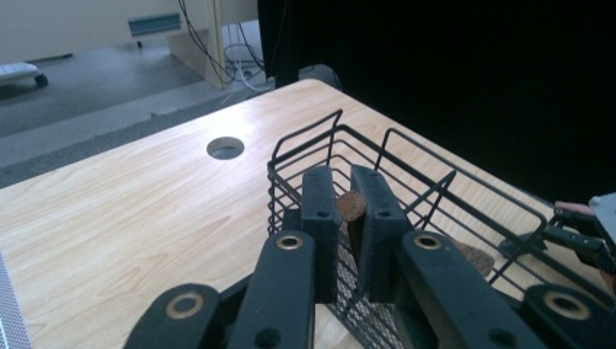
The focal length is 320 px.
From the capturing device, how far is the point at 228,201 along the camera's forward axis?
358 mm

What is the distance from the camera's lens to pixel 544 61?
921 mm

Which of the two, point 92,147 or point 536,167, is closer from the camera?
point 536,167

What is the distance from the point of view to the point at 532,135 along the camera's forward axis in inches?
40.39

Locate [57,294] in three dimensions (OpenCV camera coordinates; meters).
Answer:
(-0.213, 0.102, 0.265)

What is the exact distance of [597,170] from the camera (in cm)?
94.2

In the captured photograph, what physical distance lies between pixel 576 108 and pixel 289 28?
3.506 ft

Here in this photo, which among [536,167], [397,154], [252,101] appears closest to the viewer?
[397,154]

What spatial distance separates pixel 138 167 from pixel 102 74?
5.638 ft

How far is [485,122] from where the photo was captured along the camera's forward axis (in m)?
1.123

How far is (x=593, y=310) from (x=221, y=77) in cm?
176.0

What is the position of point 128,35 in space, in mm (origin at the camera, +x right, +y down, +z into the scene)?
(-735, -566, 1275)

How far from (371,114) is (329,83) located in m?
1.206

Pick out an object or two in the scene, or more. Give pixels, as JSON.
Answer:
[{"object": "brown wooden stick", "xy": [352, 205]}]

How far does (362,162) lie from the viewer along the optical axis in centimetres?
43.4

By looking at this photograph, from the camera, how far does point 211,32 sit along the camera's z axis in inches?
59.07

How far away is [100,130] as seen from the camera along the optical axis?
4.522 ft

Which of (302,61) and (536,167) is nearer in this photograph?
(536,167)
